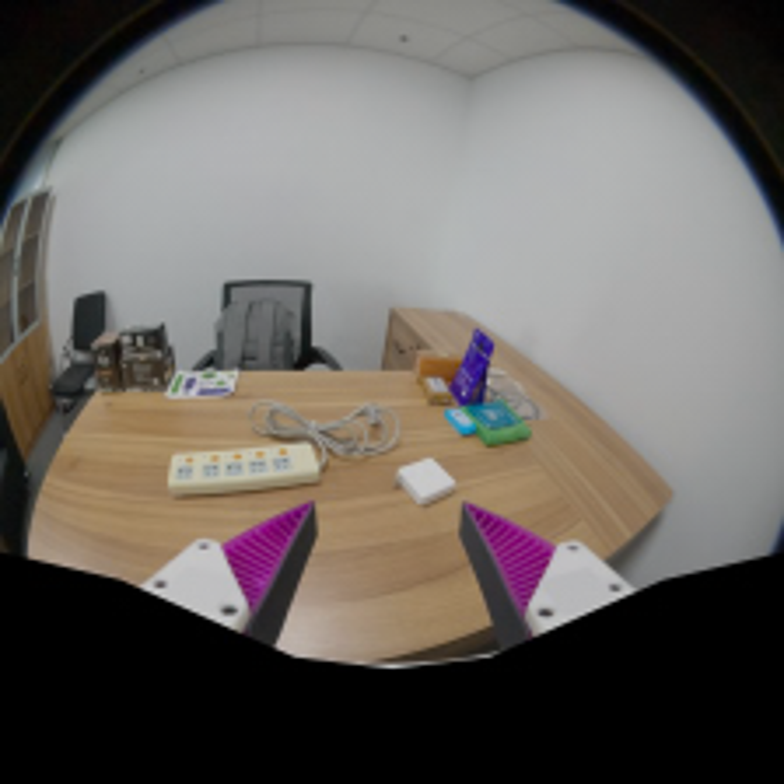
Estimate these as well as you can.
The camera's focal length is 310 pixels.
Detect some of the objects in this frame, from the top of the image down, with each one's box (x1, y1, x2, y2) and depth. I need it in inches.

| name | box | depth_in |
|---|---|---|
| black office chair | [192, 280, 343, 371] | 49.5 |
| gray backpack | [214, 298, 298, 371] | 43.0 |
| wooden cabinet | [382, 308, 430, 371] | 56.4 |
| purple package | [448, 329, 494, 406] | 30.9 |
| brown cardboard box | [119, 346, 175, 392] | 22.2 |
| brown cardboard box | [416, 350, 462, 406] | 34.7 |
| white cable | [248, 399, 399, 469] | 23.7 |
| green box | [462, 399, 532, 444] | 27.7 |
| white power strip | [168, 444, 322, 497] | 17.0 |
| white square box | [396, 458, 455, 504] | 19.8 |

